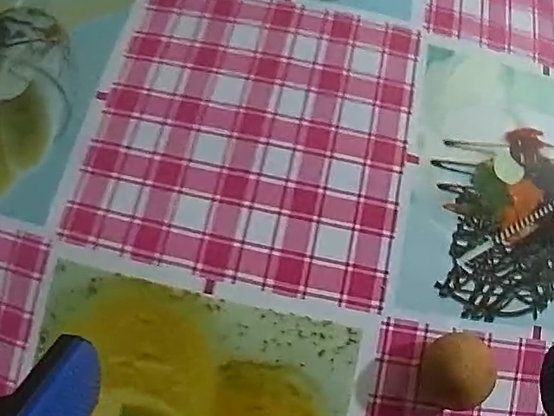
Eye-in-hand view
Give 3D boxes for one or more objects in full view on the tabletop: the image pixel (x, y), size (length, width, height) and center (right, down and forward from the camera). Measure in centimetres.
1. small round brown fruit: [458, 370], [2.6, 2.2, 2.2], [5.8, 5.6, 16.8] cm

